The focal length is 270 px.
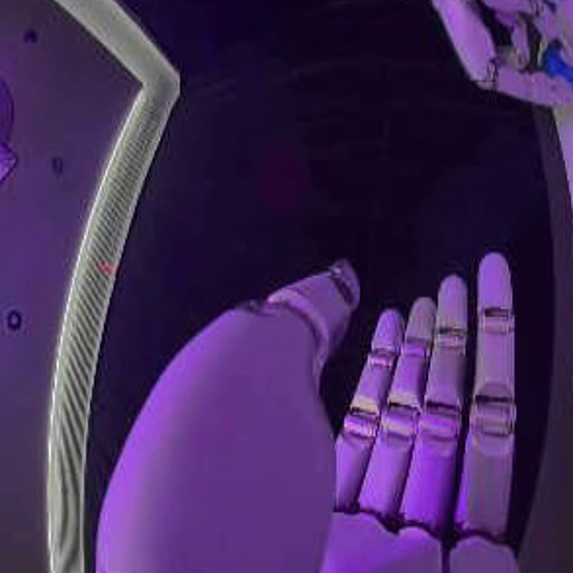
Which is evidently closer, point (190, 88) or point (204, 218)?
point (204, 218)

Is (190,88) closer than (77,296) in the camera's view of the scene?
No

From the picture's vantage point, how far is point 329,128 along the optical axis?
73.4cm

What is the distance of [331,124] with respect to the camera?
2.414 feet

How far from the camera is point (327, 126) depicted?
73.9 cm

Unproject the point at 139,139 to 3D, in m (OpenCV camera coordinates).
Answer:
(-0.722, -0.613, 1.173)

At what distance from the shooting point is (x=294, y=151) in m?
0.769

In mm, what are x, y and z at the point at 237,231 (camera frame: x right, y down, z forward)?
(-142, -131, 775)

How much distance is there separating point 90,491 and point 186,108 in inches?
60.00

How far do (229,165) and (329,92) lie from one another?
0.377 meters

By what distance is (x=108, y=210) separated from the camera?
1.061m

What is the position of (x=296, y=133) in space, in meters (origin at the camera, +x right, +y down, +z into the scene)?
(0.026, -0.380, 0.788)

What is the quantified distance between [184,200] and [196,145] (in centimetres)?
22.7

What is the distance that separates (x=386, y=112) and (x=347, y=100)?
0.402 feet

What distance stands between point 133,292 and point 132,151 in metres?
0.598

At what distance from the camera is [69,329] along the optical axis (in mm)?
906

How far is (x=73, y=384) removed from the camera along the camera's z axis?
0.891 meters

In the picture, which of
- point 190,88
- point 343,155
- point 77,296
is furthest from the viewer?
point 190,88

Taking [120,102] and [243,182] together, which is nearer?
[243,182]

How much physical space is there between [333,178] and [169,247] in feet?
1.965

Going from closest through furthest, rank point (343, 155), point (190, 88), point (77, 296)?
point (343, 155) < point (77, 296) < point (190, 88)

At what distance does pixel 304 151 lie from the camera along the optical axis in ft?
2.472

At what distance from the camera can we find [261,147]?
84.1 centimetres
